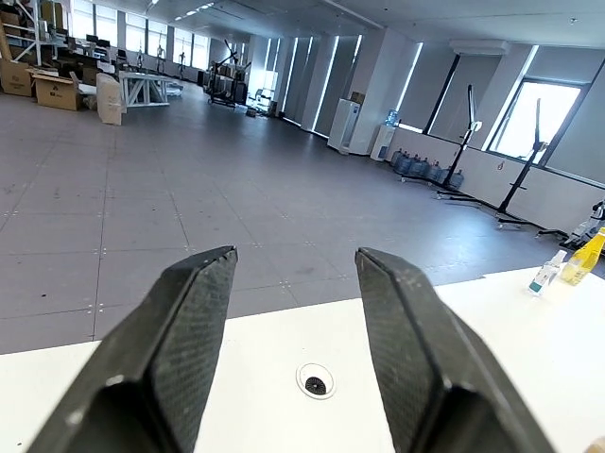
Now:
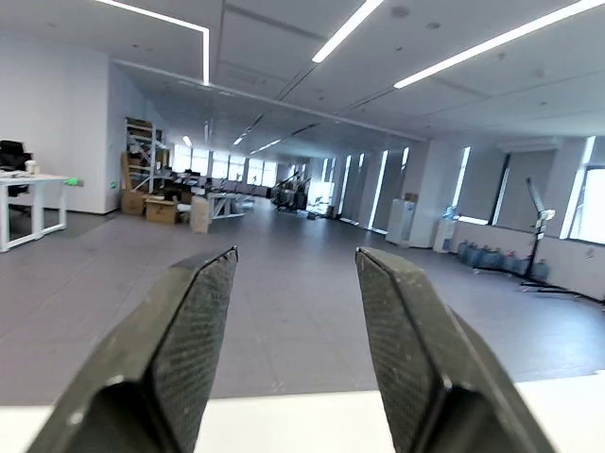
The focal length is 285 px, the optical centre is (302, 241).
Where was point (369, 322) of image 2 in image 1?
on the gripper
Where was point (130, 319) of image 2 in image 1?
on the gripper
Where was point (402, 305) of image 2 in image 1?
on the gripper
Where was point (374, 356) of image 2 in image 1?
on the gripper
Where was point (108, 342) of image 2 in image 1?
on the gripper
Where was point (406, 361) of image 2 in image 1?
on the gripper
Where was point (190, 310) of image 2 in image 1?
on the gripper
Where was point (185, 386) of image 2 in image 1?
on the gripper
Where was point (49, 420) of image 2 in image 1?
on the gripper
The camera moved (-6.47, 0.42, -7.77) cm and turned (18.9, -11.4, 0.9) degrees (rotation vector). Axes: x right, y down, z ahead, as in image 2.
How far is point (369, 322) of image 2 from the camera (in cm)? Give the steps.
In image 1: it moves with the camera, so can't triangulate
Depth ≈ 8.5 cm
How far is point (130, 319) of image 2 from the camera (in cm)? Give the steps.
In image 1: it moves with the camera, so can't triangulate
Depth ≈ 6.0 cm
